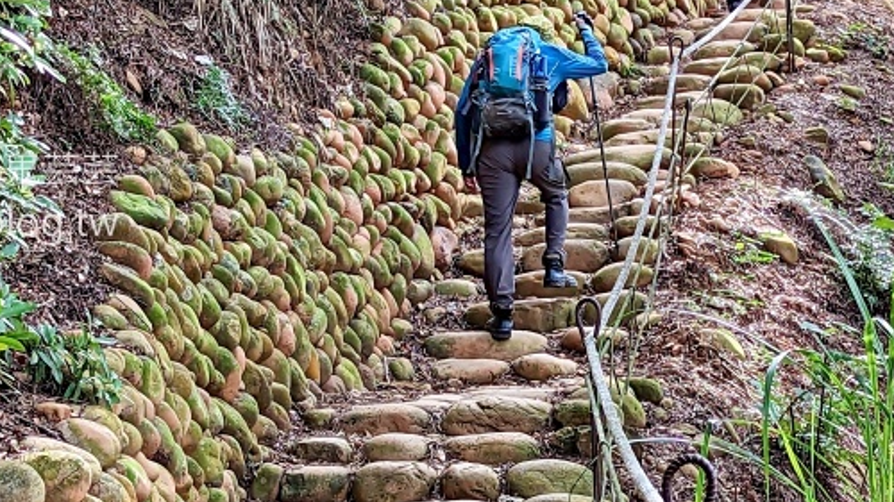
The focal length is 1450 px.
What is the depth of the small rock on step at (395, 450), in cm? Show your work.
Edge pixels: (362, 449), (429, 447)
Physical span ≈ 28.0 cm
Apparent span = √((429 − 362)² + (449 − 447)²) = 67 px
Depth = focal length × physical span ÷ apparent span = 1450 × 28.0 ÷ 67 = 606.0 cm
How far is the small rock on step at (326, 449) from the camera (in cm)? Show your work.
Edge pixels: (290, 449), (353, 450)
Physical span ≈ 27.2 cm
Apparent span = √((353 − 290)² + (450 − 449)²) = 63 px
Depth = focal length × physical span ÷ apparent span = 1450 × 27.2 ÷ 63 = 626.0 cm
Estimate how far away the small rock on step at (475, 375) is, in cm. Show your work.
Edge pixels: (432, 373), (507, 373)
Physical span ≈ 36.6 cm
Apparent span = 507 − 432 = 75 px
Depth = focal length × physical span ÷ apparent span = 1450 × 36.6 ÷ 75 = 707.6 cm
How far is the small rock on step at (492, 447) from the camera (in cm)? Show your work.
Edge pixels: (444, 449), (540, 449)
Physical span ≈ 38.8 cm
Apparent span = 540 − 444 = 96 px
Depth = focal length × physical span ÷ apparent span = 1450 × 38.8 ÷ 96 = 586.0 cm
